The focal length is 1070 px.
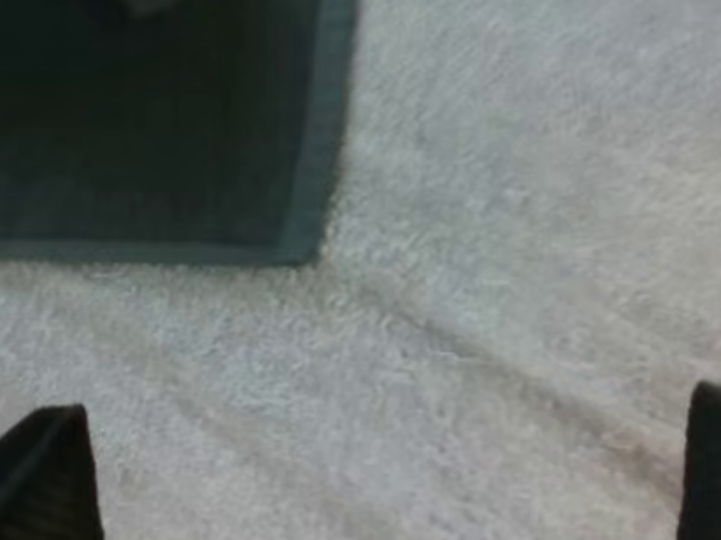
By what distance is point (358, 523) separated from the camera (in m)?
0.368

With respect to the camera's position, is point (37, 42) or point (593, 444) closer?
point (593, 444)

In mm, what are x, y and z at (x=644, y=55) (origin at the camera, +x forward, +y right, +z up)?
(369, 97, 74)

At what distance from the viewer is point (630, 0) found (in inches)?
14.78

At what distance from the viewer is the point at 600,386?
349mm

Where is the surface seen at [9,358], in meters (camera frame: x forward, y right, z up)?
(0.433, -0.143, -0.036)

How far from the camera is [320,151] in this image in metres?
0.405

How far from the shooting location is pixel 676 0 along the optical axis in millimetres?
370

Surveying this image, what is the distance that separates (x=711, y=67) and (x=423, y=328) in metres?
0.130

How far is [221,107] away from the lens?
0.424 m

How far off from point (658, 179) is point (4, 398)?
10.46 inches

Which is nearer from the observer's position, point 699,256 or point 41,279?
point 699,256

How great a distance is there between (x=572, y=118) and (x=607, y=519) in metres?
0.135

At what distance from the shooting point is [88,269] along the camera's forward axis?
1.409ft

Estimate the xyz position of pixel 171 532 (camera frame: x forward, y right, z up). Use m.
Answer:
(0.391, -0.069, -0.095)

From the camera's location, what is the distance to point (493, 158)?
37.9cm

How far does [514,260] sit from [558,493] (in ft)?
0.257

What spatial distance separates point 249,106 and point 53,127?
0.300ft

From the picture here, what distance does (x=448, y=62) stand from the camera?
0.394m

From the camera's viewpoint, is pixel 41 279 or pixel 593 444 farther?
pixel 41 279

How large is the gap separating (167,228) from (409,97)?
0.357 feet
